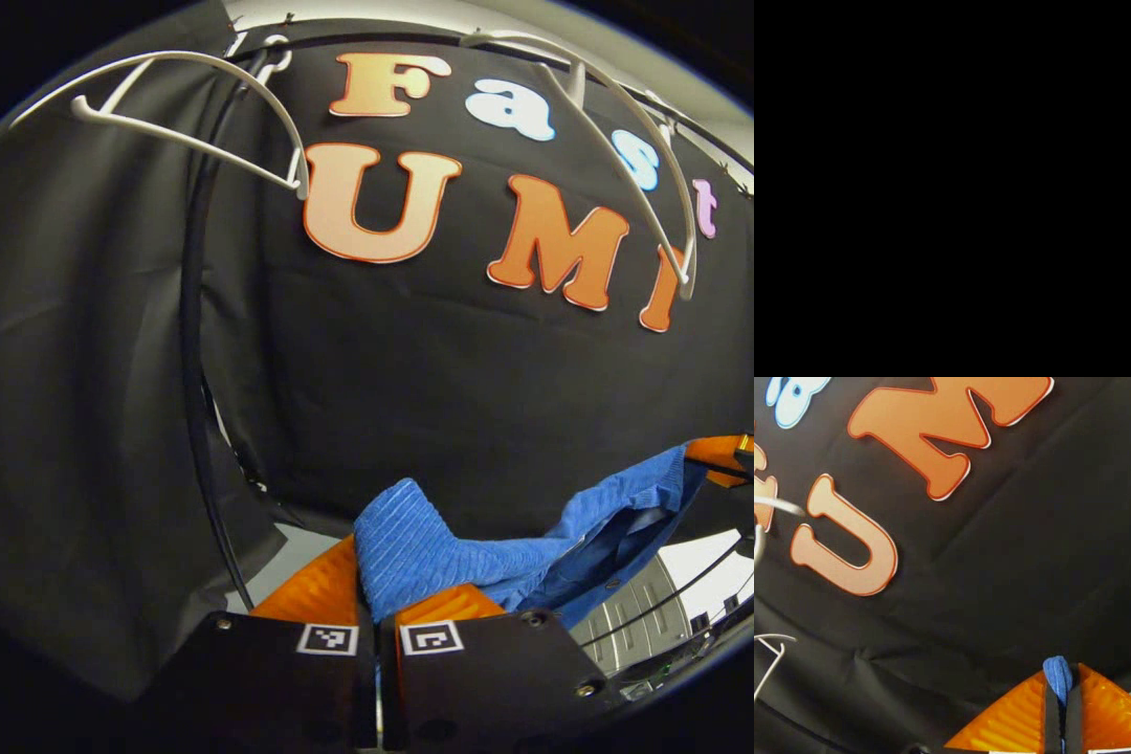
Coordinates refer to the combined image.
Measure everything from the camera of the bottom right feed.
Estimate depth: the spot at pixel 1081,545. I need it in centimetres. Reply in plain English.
It's about 61.4 centimeters away.

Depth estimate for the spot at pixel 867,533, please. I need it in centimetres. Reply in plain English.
The depth is 70.7 centimeters.

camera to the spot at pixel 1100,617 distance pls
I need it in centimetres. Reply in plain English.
That's 69.8 centimeters.

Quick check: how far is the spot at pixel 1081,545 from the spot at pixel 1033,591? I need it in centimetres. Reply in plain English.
About 17.4 centimeters, straight-line.

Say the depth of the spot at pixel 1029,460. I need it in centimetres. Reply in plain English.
55.4 centimeters from the camera.

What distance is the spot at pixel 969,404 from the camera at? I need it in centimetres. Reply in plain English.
It's 52.9 centimeters away.

